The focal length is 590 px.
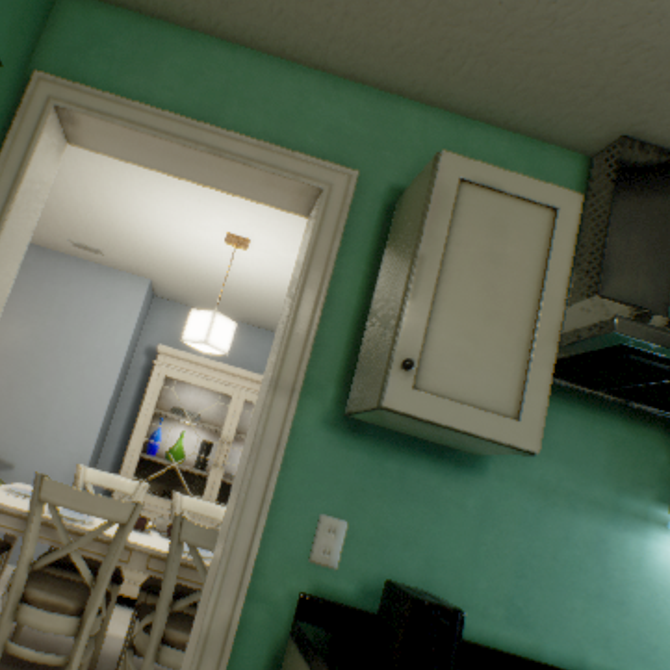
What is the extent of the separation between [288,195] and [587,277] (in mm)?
934

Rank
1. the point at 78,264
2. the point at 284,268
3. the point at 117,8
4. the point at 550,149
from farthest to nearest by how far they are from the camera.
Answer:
the point at 78,264 > the point at 284,268 > the point at 550,149 > the point at 117,8

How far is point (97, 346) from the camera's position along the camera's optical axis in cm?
455

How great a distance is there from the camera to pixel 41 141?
1668 mm

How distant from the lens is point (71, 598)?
2.43m

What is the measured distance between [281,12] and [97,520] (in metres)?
2.45

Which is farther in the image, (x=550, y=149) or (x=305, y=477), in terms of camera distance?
(x=550, y=149)

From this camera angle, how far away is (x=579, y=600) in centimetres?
181

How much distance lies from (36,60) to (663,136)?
6.28 ft

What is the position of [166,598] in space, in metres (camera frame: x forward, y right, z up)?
(2.41, -0.72, -1.10)

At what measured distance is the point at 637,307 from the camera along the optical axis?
1.88m

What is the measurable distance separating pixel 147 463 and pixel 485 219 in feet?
13.3

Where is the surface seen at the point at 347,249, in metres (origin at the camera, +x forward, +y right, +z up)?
(1.84, 0.02, 0.26)

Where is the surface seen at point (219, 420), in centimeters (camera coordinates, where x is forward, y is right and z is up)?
(510, -103, -74)

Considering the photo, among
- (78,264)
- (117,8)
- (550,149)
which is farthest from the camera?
(78,264)

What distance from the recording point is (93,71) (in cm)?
175

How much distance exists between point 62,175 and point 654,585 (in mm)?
3184

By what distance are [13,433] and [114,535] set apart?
239 cm

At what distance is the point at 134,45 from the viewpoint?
5.89 feet

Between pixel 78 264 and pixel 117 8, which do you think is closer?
pixel 117 8

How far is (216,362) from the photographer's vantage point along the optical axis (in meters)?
4.78

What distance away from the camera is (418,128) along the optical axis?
198 centimetres

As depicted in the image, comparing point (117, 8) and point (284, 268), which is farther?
point (284, 268)
